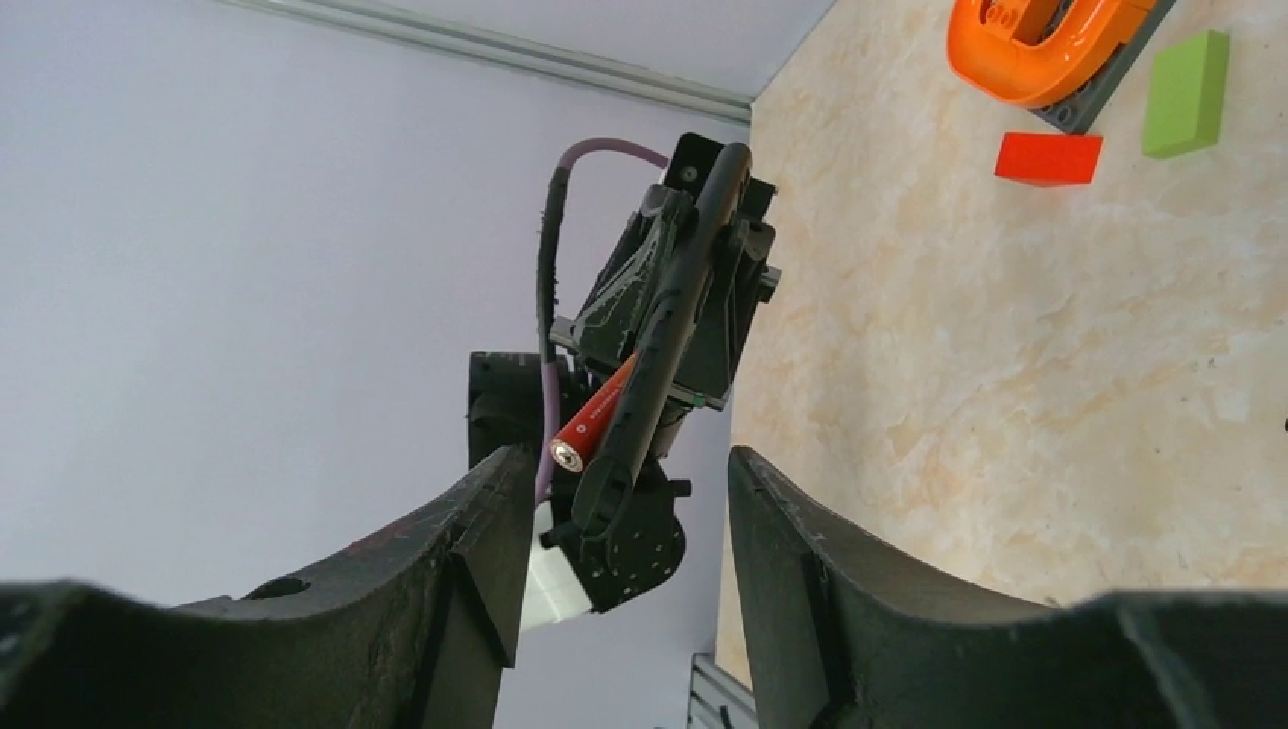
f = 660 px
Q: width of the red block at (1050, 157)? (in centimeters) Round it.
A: 3cm.
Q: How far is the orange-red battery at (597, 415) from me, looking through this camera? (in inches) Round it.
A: 6in.
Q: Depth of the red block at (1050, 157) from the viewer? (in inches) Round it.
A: 14in.
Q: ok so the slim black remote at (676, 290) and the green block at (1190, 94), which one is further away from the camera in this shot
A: The green block.
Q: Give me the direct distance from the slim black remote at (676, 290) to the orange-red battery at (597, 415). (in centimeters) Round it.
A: 5cm.
